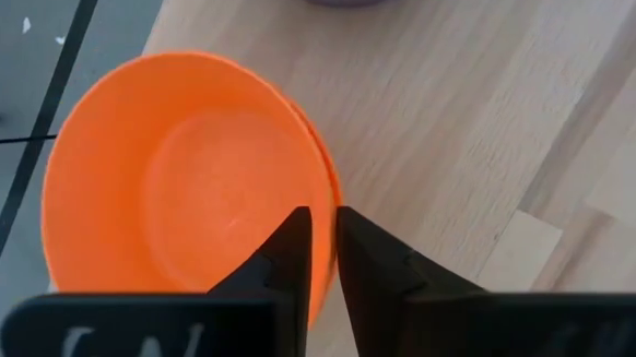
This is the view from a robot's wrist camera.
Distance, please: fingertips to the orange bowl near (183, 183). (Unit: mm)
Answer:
70
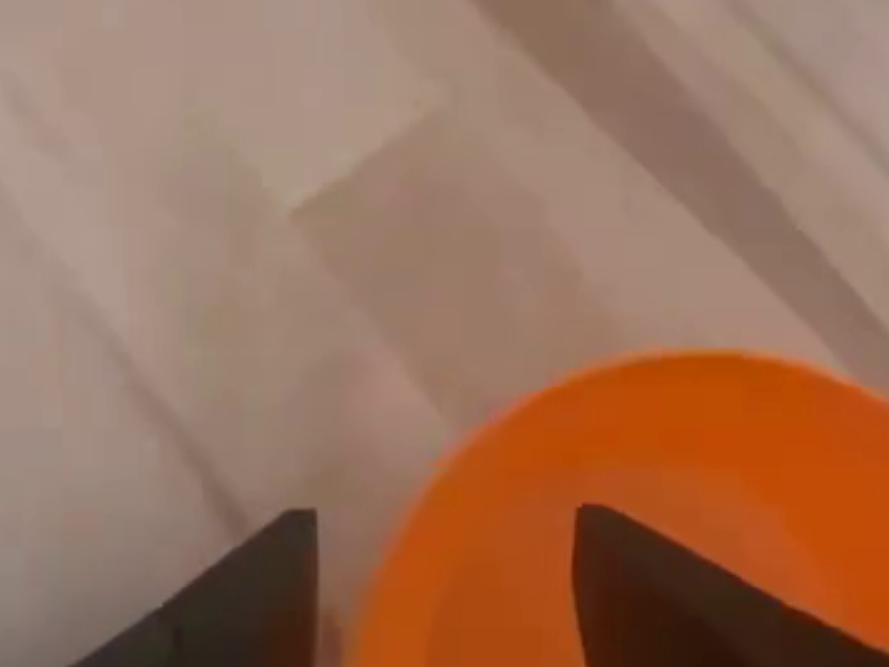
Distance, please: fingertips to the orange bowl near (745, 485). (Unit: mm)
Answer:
97
